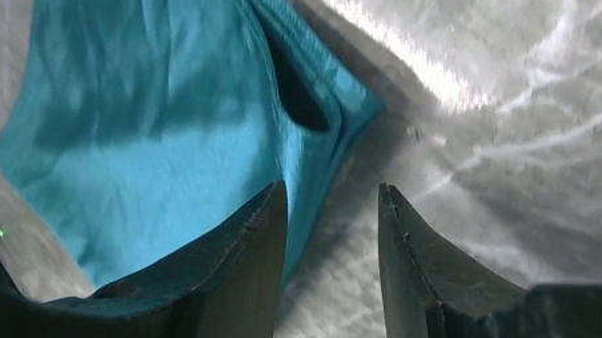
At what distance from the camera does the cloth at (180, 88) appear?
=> Roughly 243 mm.
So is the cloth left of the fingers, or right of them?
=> Left.
